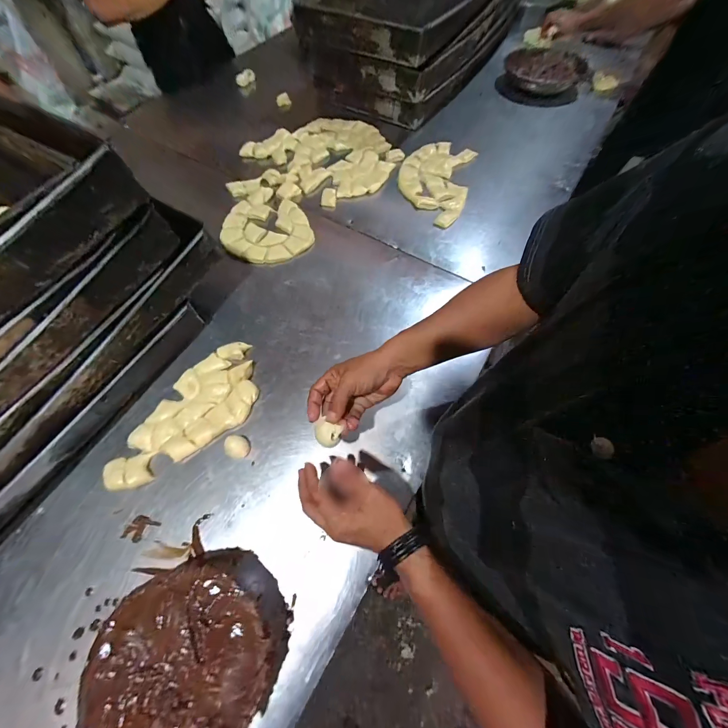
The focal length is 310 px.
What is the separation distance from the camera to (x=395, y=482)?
46.1 centimetres

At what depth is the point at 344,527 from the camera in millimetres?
323

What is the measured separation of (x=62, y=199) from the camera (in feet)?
0.99

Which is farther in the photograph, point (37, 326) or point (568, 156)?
point (568, 156)

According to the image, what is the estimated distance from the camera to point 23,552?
1.390 ft

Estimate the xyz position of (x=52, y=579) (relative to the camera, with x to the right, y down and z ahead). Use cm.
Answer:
(-42.1, 29.1, 41.5)

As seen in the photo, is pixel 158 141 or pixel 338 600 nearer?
pixel 338 600

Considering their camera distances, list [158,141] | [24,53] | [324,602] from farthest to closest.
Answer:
1. [24,53]
2. [158,141]
3. [324,602]

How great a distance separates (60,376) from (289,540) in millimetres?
368

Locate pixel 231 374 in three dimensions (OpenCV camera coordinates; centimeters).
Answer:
(-22.3, 1.8, 51.8)

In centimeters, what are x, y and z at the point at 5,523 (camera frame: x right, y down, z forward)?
(-49.7, 22.1, 42.5)

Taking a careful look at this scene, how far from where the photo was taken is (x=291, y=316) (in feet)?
1.92

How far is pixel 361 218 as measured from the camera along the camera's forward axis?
2.282 ft

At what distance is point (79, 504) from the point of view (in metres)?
0.45

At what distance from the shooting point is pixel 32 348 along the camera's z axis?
1.155 feet

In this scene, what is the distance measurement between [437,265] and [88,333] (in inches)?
23.16

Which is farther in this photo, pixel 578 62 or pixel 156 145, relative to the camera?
pixel 578 62

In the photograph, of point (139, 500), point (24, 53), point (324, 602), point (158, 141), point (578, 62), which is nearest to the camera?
point (324, 602)

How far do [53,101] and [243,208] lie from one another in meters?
1.53

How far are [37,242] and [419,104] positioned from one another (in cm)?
91.9

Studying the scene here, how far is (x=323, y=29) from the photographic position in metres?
0.74

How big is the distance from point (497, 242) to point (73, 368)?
0.76m

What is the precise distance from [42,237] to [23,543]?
1.393 ft
